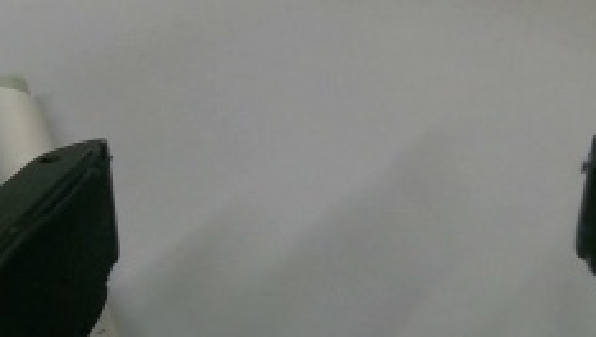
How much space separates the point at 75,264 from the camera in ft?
0.258

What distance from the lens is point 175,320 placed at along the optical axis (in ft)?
0.395

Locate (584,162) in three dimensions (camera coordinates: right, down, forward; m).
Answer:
(0.075, -0.002, 0.146)

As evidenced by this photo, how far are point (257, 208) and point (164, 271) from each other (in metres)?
0.026

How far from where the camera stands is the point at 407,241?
0.436ft

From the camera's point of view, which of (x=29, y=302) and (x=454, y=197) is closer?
(x=29, y=302)

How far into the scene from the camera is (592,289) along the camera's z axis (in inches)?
5.15

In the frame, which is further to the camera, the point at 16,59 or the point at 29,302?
the point at 16,59

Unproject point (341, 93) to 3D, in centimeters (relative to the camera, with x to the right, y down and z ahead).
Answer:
(1.2, -2.1, 15.1)

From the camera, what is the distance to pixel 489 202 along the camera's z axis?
139mm

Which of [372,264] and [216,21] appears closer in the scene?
[372,264]

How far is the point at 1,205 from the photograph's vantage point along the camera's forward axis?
71 mm

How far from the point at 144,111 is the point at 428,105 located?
3.00 inches

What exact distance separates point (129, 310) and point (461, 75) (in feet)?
0.352

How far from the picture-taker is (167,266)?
0.126 m

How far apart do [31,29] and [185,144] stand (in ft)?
0.192

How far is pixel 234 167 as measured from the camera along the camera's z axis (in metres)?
0.138
